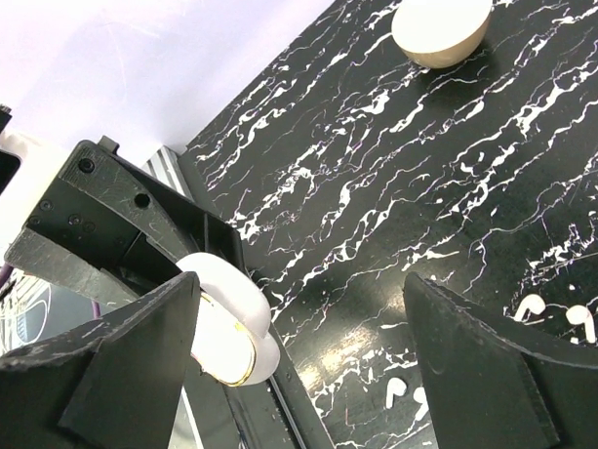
Compute the depth of the spot at (88, 259) in camera coordinates. Round it.
I'd say 8 inches.

depth from camera for the spot at (91, 210)
Round it.
The depth is 8 inches.

depth of the spot at (363, 44)
Round it.
Looks like 23 inches.

How far is the spot at (88, 259) from the spot at (91, 210)? Round it.
Around 1 inch, point to point.

